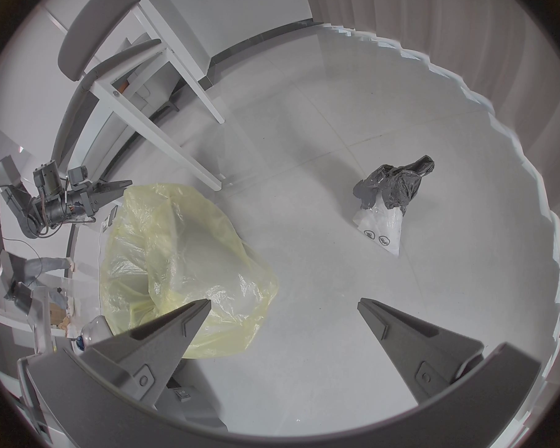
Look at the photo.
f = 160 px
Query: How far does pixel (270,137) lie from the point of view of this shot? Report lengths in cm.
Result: 49.0cm
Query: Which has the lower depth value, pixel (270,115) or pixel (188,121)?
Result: pixel (270,115)
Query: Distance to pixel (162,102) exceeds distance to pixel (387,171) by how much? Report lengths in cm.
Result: 58.6cm
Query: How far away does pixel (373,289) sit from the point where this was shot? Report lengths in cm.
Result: 27.7cm
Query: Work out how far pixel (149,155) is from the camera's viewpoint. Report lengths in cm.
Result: 84.9cm
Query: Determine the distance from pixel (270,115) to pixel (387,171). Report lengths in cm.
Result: 49.9cm
